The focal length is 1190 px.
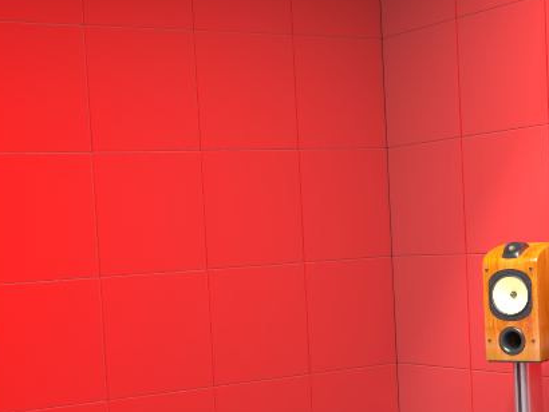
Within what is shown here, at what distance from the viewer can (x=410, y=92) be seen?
5.43 meters

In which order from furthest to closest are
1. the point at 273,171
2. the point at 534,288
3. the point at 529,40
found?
the point at 273,171 > the point at 529,40 > the point at 534,288

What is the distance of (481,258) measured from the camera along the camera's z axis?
5.07 m

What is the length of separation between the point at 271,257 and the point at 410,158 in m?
0.80

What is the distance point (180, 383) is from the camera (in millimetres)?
4909

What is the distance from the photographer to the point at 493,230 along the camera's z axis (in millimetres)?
5007

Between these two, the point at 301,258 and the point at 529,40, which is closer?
the point at 529,40

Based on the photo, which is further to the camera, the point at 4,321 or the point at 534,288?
the point at 4,321

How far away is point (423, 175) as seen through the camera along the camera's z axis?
211 inches

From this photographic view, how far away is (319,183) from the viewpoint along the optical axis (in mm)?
5354

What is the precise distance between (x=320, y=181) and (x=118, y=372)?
1.29 metres

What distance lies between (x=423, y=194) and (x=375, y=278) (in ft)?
1.49

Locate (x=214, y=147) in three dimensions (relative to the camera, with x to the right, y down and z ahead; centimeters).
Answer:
(-25, -24, 506)

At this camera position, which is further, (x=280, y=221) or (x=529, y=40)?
(x=280, y=221)

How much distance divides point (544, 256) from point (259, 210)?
1.43 m

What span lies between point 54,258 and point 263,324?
1.01m

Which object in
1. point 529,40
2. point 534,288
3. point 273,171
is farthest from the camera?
point 273,171

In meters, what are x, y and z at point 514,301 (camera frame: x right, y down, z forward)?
(0.84, 0.34, 4.18)

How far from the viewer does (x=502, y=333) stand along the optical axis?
164 inches

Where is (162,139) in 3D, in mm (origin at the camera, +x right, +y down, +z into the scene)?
(-462, -271, 4928)

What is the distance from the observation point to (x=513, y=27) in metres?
4.90

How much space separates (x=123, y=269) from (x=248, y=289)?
60cm

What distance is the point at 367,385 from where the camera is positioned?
17.9 feet
